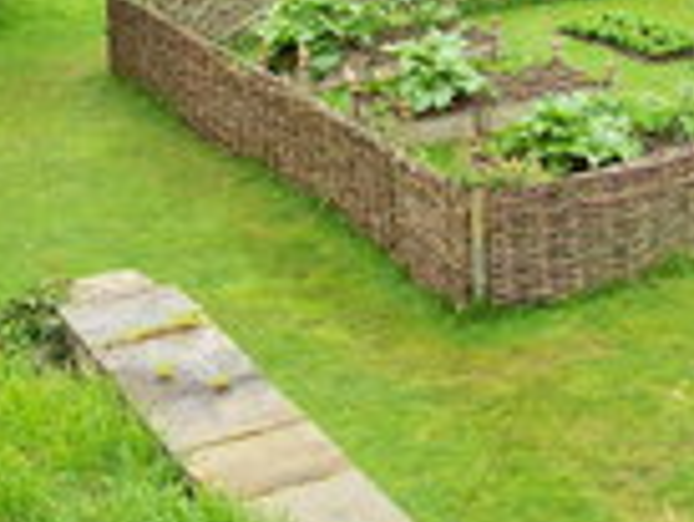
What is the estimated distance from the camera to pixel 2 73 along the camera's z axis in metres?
21.3

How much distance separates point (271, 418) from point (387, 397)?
11.2 ft

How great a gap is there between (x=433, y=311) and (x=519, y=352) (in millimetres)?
1007

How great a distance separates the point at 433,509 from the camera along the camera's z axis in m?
10.6

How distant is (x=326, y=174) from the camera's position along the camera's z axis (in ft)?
50.9

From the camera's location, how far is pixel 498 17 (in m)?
23.0

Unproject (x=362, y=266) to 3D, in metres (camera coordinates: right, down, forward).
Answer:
(0.16, 0.04, 14.39)

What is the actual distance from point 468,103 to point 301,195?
8.19ft

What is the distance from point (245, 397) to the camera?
9.05 m

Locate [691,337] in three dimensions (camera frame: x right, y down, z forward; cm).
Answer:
(253, 58, 1270)

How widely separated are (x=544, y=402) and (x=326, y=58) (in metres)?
7.38

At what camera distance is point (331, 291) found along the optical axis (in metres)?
14.0

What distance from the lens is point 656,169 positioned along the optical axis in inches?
528

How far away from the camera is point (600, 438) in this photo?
1127 cm

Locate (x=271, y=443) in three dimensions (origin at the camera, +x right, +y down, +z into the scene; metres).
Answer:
(-0.32, 0.85, 8.54)

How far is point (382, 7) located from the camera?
1868 cm
